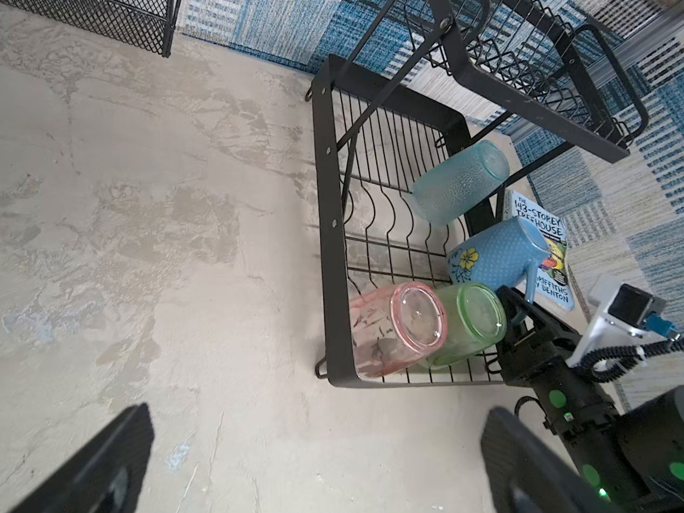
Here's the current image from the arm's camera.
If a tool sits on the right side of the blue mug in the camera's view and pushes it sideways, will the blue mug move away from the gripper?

no

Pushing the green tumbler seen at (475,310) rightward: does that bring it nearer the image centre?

no

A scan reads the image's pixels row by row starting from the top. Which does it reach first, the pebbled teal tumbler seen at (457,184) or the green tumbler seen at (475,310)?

the pebbled teal tumbler

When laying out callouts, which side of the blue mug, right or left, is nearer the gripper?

left

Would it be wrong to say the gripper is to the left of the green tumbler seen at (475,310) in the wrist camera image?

no

